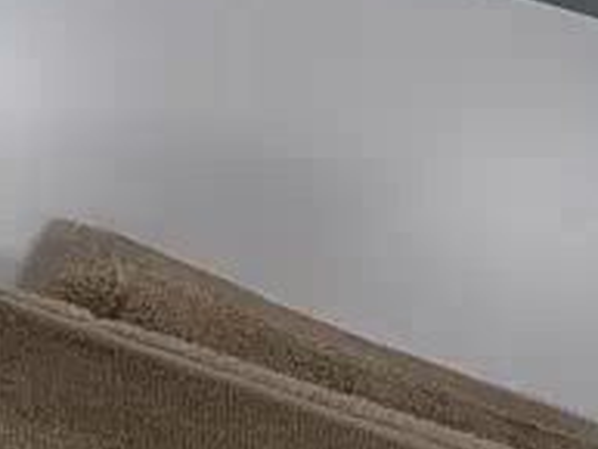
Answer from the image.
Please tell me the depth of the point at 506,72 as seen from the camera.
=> Maybe 34.7 cm.
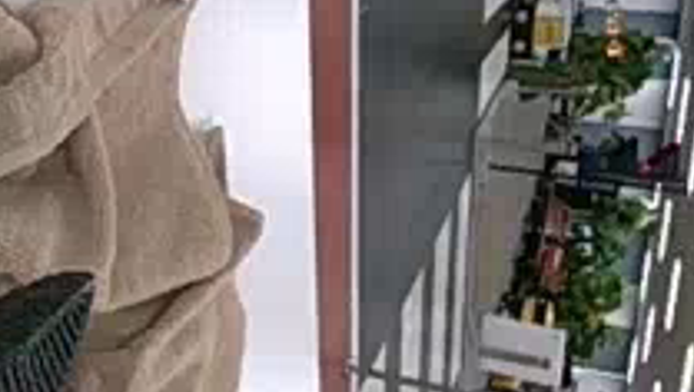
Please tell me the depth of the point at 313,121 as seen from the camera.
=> Maybe 295.0 cm.
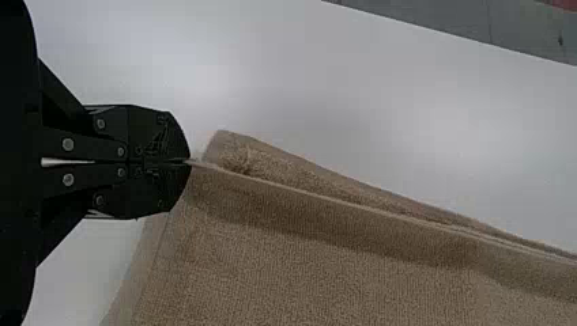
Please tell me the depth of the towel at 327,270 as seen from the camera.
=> Maybe 22.5 cm.
